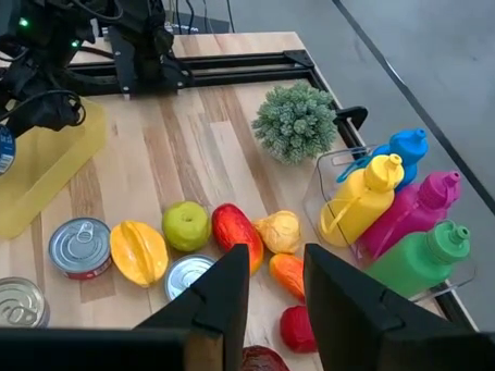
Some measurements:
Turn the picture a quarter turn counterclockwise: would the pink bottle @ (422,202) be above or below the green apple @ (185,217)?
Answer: above
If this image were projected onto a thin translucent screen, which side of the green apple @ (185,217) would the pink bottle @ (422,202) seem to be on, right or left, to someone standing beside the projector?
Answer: right
